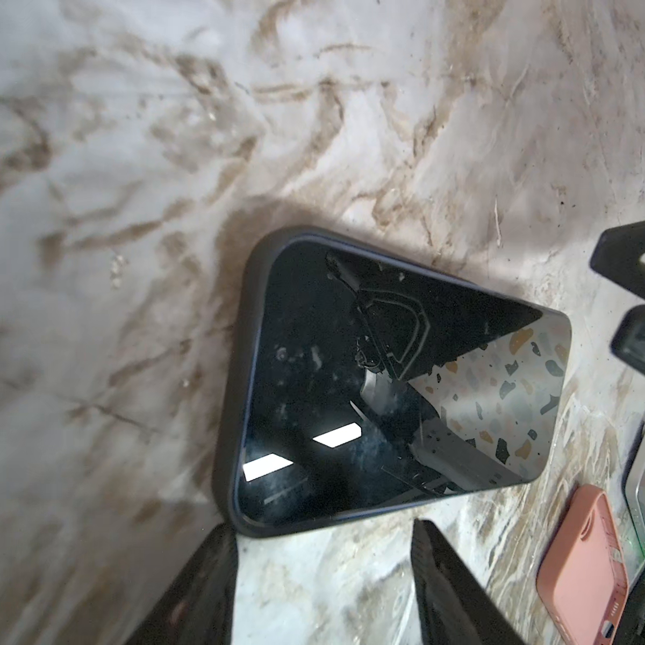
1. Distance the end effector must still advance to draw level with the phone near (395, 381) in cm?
3.2 cm
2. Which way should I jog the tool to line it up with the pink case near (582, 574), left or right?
Right
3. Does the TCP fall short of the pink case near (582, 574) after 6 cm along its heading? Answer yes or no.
Yes
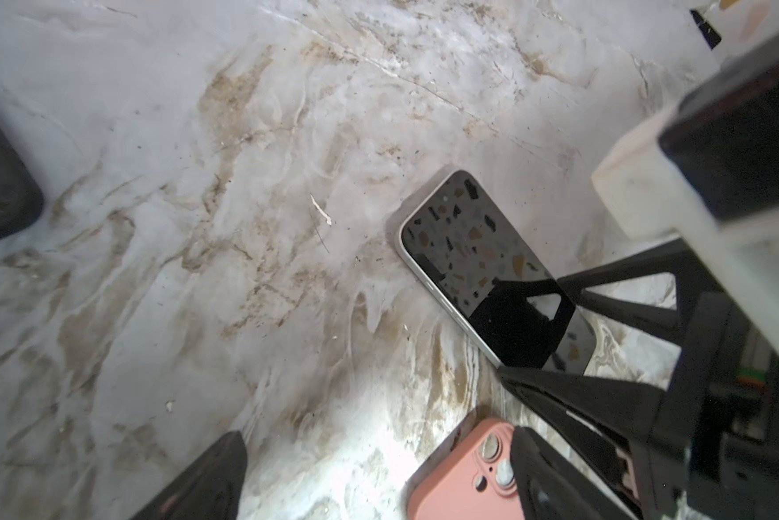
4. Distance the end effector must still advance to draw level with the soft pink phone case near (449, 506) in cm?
3.0 cm
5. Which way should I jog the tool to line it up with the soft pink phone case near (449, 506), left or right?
Right
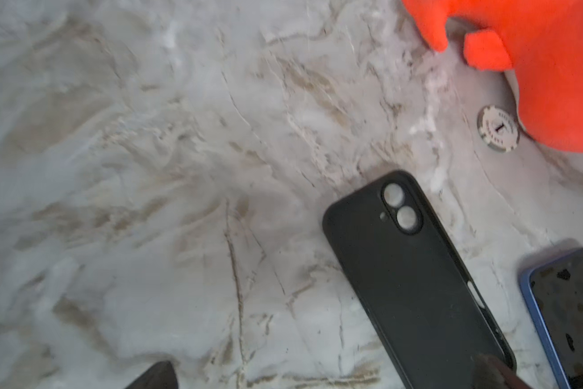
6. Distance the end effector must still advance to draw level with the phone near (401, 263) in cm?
10.6 cm
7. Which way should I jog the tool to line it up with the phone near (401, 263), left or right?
Right
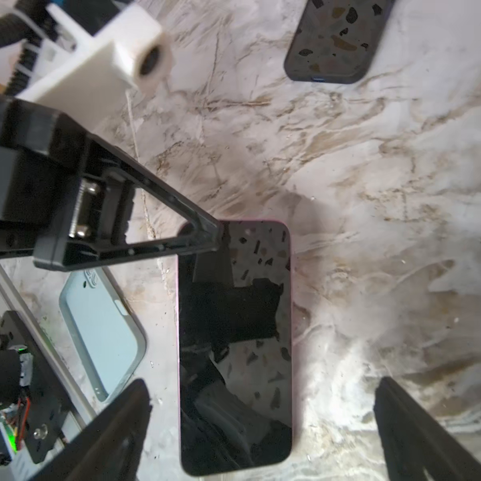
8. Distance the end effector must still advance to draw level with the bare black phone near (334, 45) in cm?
19.7 cm
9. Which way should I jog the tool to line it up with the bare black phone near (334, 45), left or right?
Right
